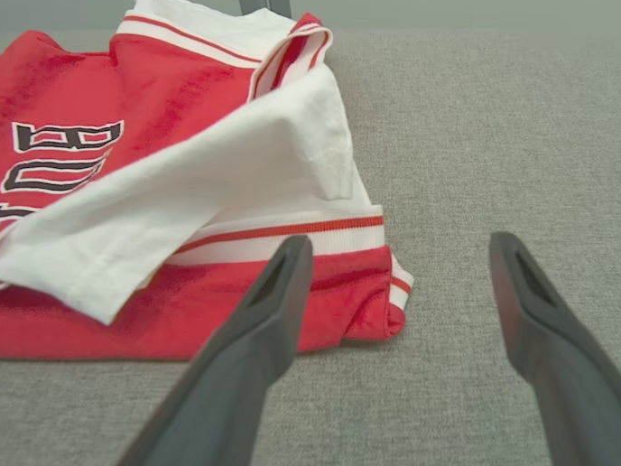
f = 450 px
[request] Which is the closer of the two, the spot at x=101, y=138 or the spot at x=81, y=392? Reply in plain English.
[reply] Closer: the spot at x=81, y=392
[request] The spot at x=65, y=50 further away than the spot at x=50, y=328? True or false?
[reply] true
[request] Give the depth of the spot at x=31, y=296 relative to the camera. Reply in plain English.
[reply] The camera is 19.4 centimeters from the spot at x=31, y=296.
